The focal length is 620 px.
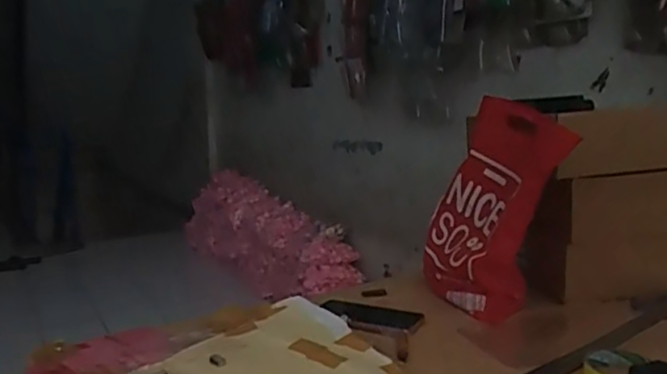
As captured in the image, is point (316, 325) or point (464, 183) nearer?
point (316, 325)

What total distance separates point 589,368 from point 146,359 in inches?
21.19

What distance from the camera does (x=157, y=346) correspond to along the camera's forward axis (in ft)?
2.680

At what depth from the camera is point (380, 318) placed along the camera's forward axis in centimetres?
91.1

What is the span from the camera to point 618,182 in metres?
0.957

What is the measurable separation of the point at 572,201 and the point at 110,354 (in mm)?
693

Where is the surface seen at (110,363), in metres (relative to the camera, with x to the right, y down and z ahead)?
(-0.276, 0.219, 0.764)

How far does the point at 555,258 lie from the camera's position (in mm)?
979

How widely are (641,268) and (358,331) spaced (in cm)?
47.2

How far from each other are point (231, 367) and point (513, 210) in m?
0.447

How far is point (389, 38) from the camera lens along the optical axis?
244.9 cm

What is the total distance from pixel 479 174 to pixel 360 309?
286mm

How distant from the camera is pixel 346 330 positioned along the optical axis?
2.726ft

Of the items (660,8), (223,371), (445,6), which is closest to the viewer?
(223,371)

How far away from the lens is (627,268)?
0.974 m

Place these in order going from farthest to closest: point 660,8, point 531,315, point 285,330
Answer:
point 660,8, point 531,315, point 285,330

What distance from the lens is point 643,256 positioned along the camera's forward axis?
3.176 feet

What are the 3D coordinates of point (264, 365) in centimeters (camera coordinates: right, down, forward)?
(-8.3, 21.6, 74.6)

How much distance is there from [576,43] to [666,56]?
294mm

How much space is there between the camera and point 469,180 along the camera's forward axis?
0.998m

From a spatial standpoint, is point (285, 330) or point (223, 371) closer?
point (223, 371)

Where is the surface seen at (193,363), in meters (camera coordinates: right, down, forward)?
(-0.171, 0.216, 0.757)

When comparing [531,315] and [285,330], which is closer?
[285,330]
